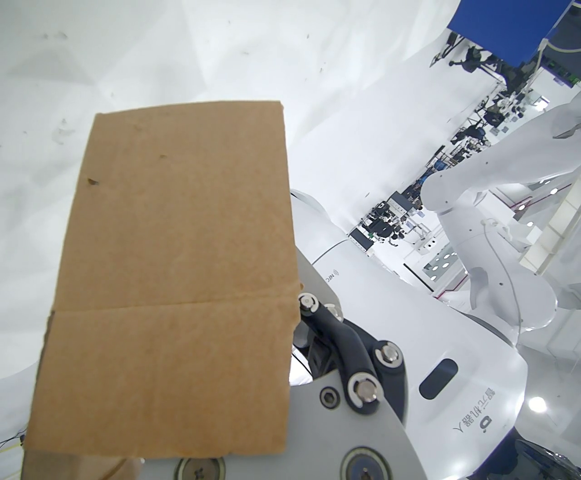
As seen in the photo, which lies farther from the camera: pixel (450, 141) or pixel (101, 152)? Reply in plain English. -> Between pixel (450, 141) and pixel (101, 152), the more distant from the lens is pixel (450, 141).
How much distance lies between pixel (248, 313) and pixel (450, 141), point to point? Reply in plain English. -> The distance of pixel (248, 313) from pixel (450, 141) is about 726.7 cm.
Could you tell me how far apart pixel (234, 25) and pixel (333, 270) really are? Reply in plain English. -> As the crow flies, pixel (234, 25) to pixel (333, 270) is 36.4 cm.
What depth would a depth sensor at the camera report for pixel (234, 25)? Reply in plain English. -> From where the picture was taken, pixel (234, 25) is about 17.1 cm away.
